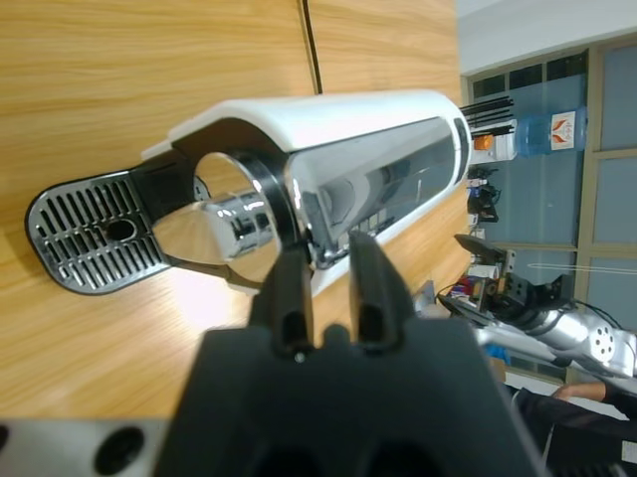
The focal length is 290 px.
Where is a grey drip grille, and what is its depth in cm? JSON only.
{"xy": [94, 242], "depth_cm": 21.7}
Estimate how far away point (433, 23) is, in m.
0.656
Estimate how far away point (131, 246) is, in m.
0.235
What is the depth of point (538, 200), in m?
2.365
